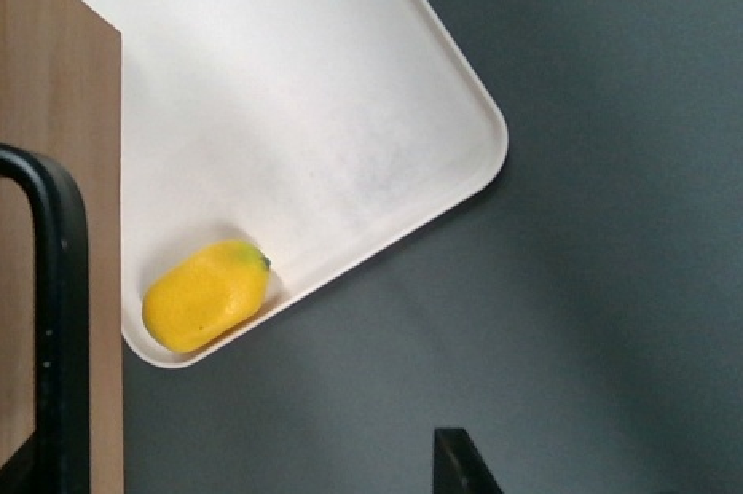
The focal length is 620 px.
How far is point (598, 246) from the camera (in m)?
0.351
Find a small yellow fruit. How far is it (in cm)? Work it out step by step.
Location: (206, 294)
Edge pixels: (151, 333), (265, 257)
Size in pixels = sqrt((265 - 151)^2 + (333 - 257)^2) = 137 px
Physical size: about 8.1 cm
Distance from the camera = focal length * physical size / size in pixels = 620 * 8.1 / 137 = 36.7 cm
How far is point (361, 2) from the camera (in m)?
0.377
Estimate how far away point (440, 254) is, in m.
0.369
